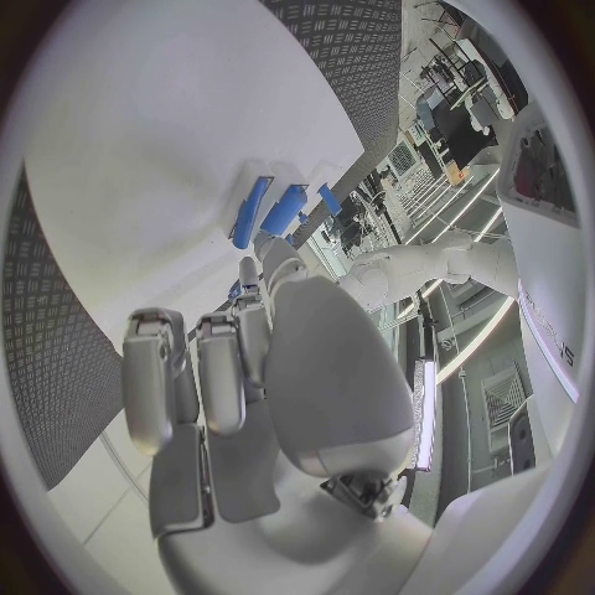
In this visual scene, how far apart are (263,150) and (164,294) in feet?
0.44

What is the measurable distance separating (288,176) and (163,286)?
13.2 centimetres

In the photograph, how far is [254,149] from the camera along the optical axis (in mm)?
88

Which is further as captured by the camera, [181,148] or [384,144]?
[384,144]

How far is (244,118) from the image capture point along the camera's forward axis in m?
0.07

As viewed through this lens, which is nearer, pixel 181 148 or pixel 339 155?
pixel 181 148

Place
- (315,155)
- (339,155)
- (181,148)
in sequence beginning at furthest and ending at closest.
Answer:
(339,155)
(315,155)
(181,148)

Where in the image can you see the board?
(149, 163)

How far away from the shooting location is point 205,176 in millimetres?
77

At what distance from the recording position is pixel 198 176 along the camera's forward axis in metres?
0.07

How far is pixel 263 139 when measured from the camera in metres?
0.09

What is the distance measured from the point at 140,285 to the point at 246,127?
11.3cm

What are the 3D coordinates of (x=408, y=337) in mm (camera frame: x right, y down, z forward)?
(1843, 520, 2228)

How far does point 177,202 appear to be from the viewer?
75mm

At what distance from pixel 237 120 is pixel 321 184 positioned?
19.2 cm

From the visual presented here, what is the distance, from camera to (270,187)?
116 millimetres

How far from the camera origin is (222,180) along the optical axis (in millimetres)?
90

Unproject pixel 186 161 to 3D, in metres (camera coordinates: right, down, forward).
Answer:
(-0.050, -0.051, 0.060)
